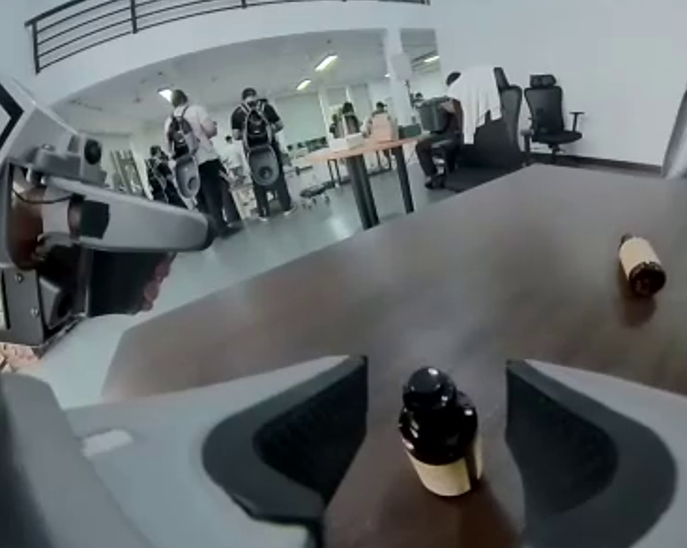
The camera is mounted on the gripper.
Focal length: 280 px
1. i need the depth for pixel (264, 40)
Answer in m. Use a full sentence.
The camera is separated from pixel (264, 40) by 3.12 metres.
2. i need the depth for pixel (515, 40)
Answer in m. Use a full sentence.
The camera is separated from pixel (515, 40) by 2.26 metres.
3. i need the depth for pixel (482, 103)
Answer in m. Use a full sentence.
The camera is separated from pixel (482, 103) by 1.50 metres.
